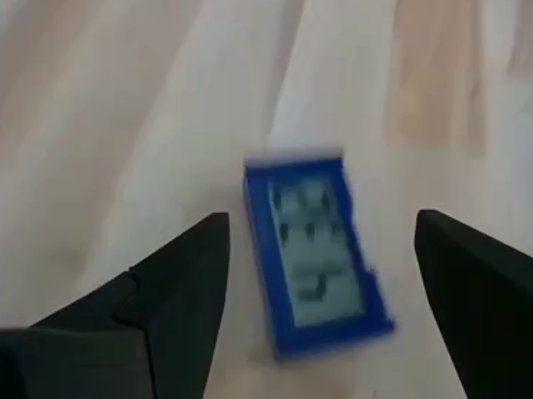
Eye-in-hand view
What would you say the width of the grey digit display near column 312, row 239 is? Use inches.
Somewhere near 0.9 in.
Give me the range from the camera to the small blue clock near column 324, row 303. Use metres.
The small blue clock near column 324, row 303 sits about 0.136 m away.
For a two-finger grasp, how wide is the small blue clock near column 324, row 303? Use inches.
1.3 in wide.
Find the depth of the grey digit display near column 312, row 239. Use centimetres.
Looks like 14.6 cm.
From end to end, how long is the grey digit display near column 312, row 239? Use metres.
Roughly 0.046 m at its longest.
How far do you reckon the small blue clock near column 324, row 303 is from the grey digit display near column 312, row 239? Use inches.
Best guess: 0.8 in.
